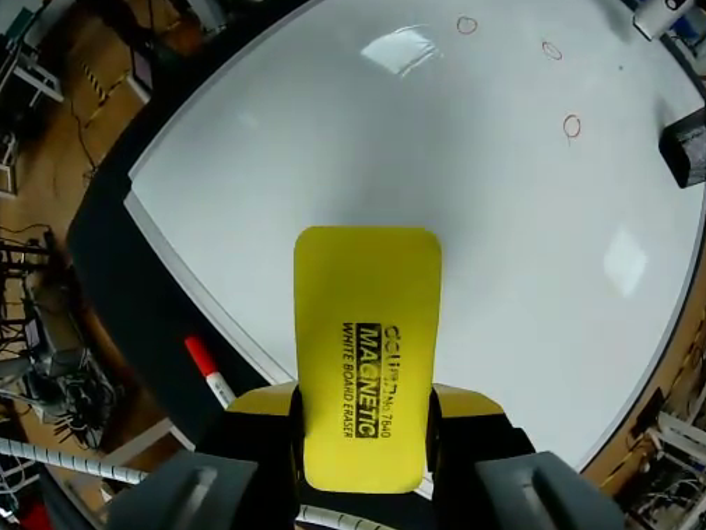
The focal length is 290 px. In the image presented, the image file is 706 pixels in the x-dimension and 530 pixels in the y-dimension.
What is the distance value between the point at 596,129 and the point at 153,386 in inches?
21.09

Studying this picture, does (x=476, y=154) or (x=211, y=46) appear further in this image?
(x=211, y=46)

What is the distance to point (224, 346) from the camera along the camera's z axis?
22.7 centimetres

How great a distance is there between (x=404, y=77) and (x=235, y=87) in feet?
0.53

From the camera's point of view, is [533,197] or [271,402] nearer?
[271,402]

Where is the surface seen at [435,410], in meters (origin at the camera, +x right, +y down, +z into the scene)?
(0.029, 0.053, 0.095)

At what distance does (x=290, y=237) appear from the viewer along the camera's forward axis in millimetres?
224

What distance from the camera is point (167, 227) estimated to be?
23.4 centimetres

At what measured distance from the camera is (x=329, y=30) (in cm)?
23.1

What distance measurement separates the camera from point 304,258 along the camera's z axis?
9.7cm

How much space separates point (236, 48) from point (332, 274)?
30.3cm

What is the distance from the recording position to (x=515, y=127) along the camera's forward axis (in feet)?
0.70

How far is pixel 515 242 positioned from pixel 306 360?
19.3 centimetres

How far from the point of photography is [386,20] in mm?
227

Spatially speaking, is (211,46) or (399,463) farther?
(211,46)

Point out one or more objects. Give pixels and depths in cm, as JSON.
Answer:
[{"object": "red marker", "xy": [209, 374], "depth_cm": 22.0}, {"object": "whiteboard", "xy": [371, 154], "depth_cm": 22.3}, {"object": "eraser", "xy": [368, 337], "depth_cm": 9.5}]

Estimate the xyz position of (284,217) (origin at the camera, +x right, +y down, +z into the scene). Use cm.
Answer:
(-5.4, -3.7, 22.5)

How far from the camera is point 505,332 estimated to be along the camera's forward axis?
0.688 ft
